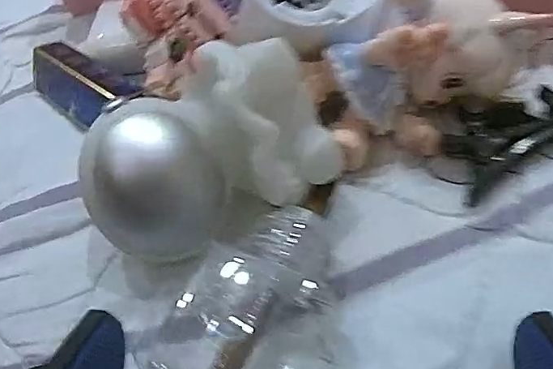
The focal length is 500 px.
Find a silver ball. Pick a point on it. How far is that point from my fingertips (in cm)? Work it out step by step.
Where the fingertips would meet: pixel (320, 318), depth: about 12.9 cm
Silver ball: pixel (152, 185), depth: about 12.3 cm
Forward = object depth - fingertip depth = 12.3 - 12.9 = -0.6 cm
Right of the fingertips: about -4.3 cm
Down from the fingertips: about -3.5 cm
Straight-line distance = sqrt(forward^2 + right^2 + down^2) = sqrt((-0.6)^2 + (-4.3)^2 + (-3.5)^2) = 5.6 cm
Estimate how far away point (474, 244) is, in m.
0.136
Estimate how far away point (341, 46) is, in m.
0.148
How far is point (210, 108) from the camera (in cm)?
12.6
